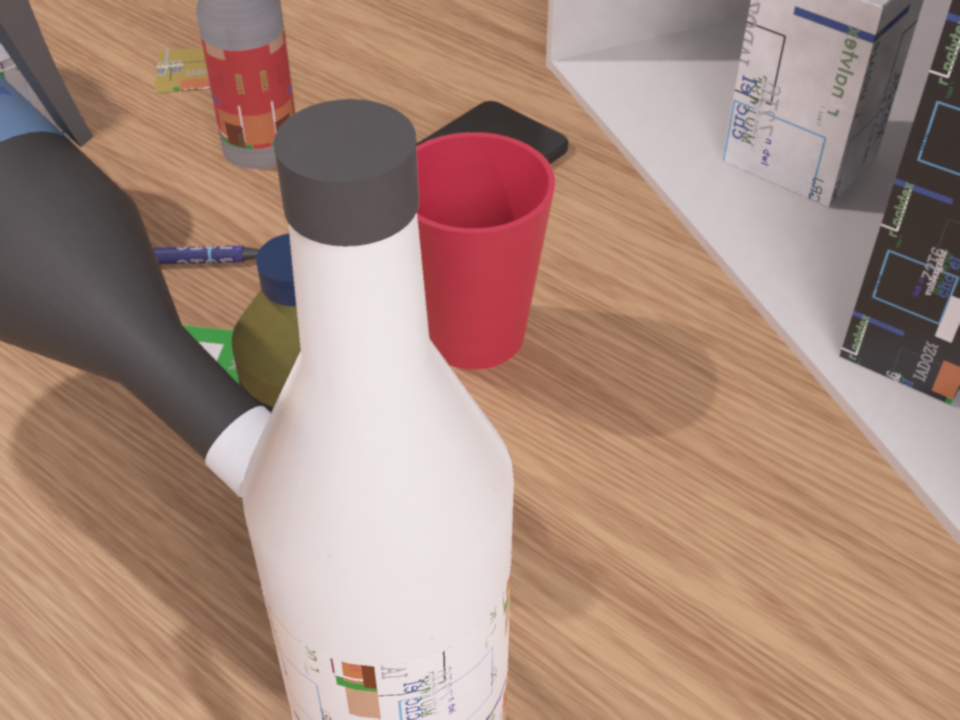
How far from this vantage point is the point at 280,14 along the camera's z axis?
68.5 centimetres

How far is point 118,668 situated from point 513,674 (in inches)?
6.57

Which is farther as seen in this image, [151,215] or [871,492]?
[151,215]

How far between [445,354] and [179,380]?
207 mm

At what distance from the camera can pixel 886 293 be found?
1.870ft

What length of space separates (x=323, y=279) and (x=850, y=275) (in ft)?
1.539

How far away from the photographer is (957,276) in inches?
21.29

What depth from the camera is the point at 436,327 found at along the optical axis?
59.8 centimetres

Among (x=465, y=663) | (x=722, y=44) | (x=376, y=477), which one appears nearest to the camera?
(x=376, y=477)

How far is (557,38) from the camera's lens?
80.2 centimetres

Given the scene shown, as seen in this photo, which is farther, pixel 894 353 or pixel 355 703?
pixel 894 353

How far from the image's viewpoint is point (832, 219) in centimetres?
69.2

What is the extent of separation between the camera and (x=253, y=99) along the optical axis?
2.302 ft

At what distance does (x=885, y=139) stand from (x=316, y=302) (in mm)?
583

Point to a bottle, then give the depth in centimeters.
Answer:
[375,453], 28.7 centimeters

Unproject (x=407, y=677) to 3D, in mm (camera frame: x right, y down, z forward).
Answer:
(-21, 91, 334)

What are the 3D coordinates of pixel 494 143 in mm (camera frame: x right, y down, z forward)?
(7, -109, 587)

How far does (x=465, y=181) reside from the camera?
60.3 cm
